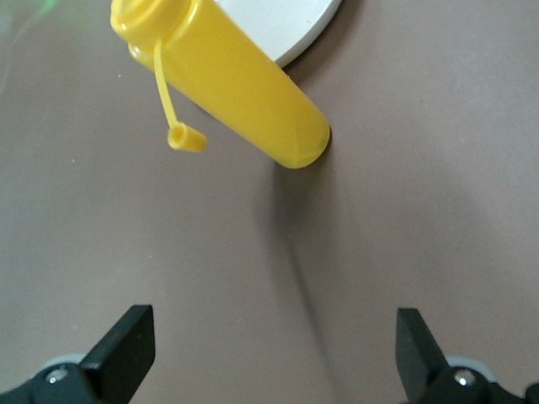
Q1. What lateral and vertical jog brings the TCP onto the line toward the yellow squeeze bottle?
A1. Left by 0.044 m, up by 0.115 m.

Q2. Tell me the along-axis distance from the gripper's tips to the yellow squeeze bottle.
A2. ~0.028 m.

